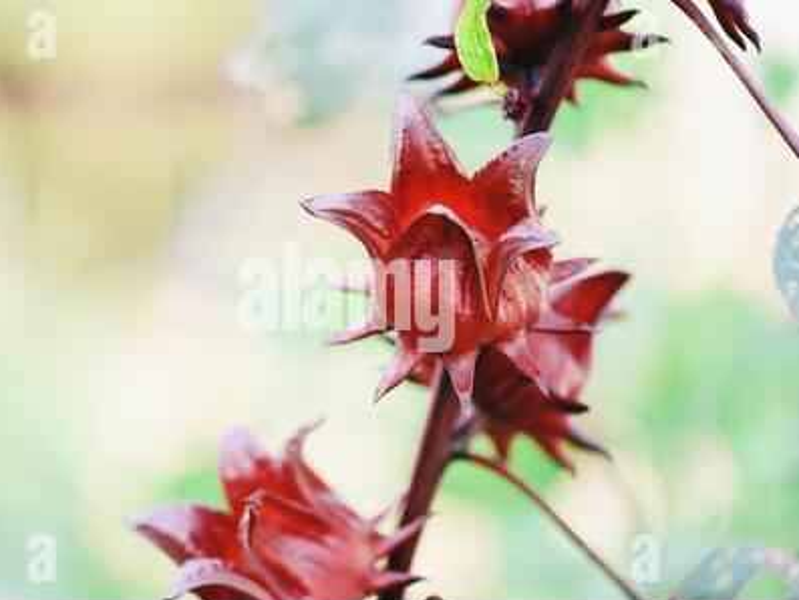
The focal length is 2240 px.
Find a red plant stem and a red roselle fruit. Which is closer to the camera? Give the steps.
Red plant stem: pixel (425, 474), depth: about 39.0 cm
Red roselle fruit: pixel (451, 254), depth: about 34.9 cm
Comparison: 34.9 < 39.0
Closer to the camera: red roselle fruit
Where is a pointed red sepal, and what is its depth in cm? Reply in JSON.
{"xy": [421, 164], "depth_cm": 35.1}
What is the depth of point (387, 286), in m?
0.35
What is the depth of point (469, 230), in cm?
35.2
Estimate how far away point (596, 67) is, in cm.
37.9
